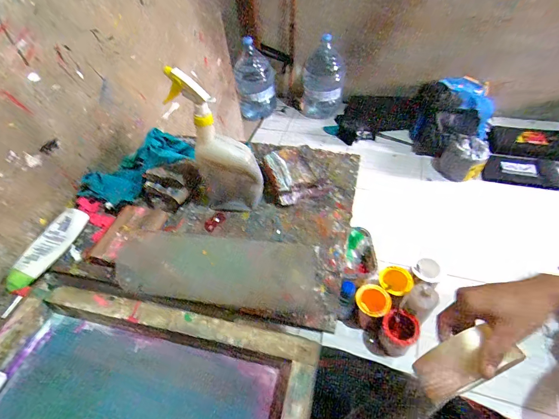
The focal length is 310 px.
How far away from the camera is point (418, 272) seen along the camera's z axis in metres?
1.022

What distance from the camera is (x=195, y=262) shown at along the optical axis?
20.40 inches

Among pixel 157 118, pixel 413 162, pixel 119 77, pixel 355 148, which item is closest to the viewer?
pixel 119 77

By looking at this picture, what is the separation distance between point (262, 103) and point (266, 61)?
0.222 m

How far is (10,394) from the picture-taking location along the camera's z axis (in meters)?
0.432

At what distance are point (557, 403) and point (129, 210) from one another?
124.8cm

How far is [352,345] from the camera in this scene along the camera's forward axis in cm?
104.7

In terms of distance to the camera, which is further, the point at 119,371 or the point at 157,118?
the point at 157,118

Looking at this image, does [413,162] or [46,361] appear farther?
[413,162]

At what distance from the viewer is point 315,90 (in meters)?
1.642

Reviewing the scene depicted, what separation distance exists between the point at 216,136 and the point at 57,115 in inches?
12.92

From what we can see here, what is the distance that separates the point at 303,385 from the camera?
0.374 metres

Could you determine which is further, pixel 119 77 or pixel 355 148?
pixel 355 148

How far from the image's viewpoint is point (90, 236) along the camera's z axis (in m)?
0.598

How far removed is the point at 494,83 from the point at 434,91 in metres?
0.286

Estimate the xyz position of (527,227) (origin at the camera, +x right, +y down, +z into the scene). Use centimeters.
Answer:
(121.5, 9.0, 149.9)

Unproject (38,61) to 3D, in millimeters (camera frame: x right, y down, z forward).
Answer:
(-422, -260, 537)

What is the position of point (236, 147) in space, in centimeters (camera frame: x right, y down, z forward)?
(-7.5, -10.9, 53.5)

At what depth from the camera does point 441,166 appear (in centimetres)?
141.5

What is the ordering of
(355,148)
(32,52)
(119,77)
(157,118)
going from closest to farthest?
(32,52) < (119,77) < (157,118) < (355,148)

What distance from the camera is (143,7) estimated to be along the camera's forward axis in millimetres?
718

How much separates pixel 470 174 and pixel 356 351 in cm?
93.9

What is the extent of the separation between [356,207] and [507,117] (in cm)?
88.9
